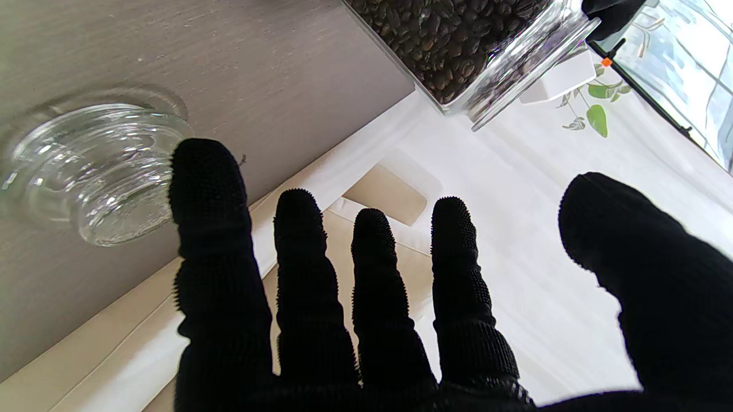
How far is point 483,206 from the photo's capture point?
0.571 m

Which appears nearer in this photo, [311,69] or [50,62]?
[50,62]

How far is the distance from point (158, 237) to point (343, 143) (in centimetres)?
31.0

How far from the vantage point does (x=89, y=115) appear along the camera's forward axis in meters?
0.155

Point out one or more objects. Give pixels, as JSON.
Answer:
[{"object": "clear glass lid", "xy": [97, 166]}]

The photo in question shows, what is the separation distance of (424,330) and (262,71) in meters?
0.398

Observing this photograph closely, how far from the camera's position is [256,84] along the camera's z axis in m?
0.243

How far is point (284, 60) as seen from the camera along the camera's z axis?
24.5cm

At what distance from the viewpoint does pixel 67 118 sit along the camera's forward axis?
0.149 meters

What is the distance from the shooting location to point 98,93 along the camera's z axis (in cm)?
15.3

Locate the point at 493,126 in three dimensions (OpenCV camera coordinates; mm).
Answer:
(253, -163, 665)

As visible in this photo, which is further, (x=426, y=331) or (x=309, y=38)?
(x=426, y=331)

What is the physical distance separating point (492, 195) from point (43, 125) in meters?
0.582

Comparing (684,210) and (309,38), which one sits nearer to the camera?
(309,38)

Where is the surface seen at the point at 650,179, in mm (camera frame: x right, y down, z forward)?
(646, -55, 723)

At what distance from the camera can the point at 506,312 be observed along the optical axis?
1.626 ft

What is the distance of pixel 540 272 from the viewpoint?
539 mm

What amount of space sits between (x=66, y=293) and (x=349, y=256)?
0.316 m
